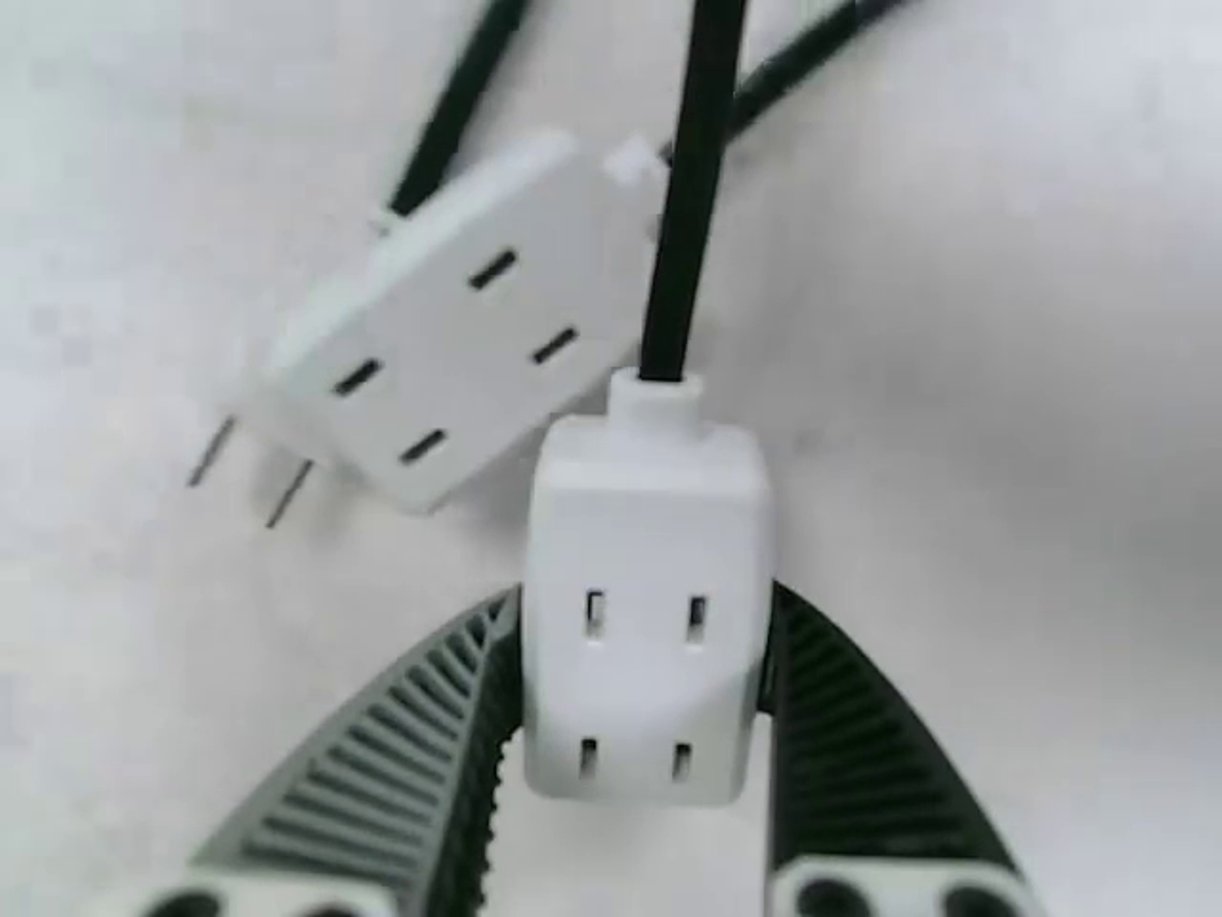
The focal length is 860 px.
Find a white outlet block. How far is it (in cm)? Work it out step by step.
Position in the image: (648, 633)
Edge pixels: (638, 800), (657, 382)
Size in the image = √((657 − 638)² + (800 − 382)²) = 418 px
Real size ≈ 5.4 cm
Depth = focal length × real size ÷ size in the image = 860 × 5.4 ÷ 418 = 11.1 cm
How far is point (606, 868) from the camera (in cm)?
16.9
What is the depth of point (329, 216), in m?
0.131
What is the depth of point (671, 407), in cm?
10.4
